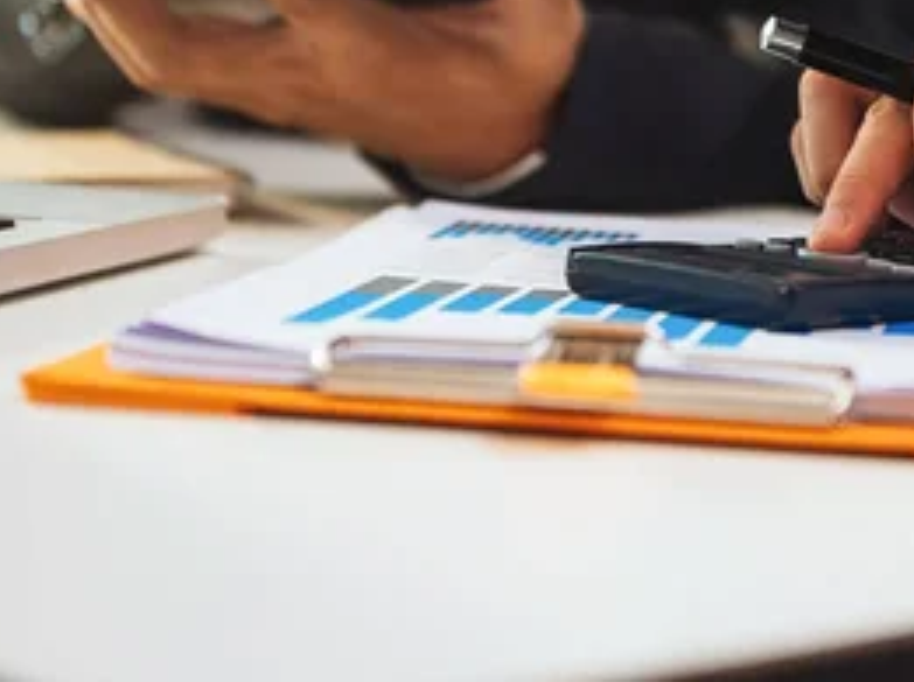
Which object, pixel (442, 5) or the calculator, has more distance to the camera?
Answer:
pixel (442, 5)
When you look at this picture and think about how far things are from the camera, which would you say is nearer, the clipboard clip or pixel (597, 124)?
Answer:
clipboard clip
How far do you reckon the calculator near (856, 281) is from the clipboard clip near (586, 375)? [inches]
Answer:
3.5
